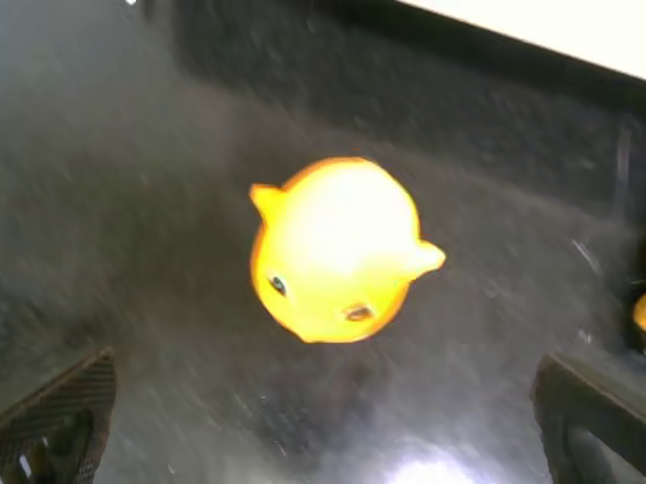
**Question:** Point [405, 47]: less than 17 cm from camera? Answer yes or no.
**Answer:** no

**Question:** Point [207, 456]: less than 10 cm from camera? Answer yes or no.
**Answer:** no

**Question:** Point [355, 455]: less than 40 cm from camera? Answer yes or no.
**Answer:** yes

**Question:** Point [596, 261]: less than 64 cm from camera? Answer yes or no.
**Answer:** yes

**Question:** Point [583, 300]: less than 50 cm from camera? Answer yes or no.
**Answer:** yes

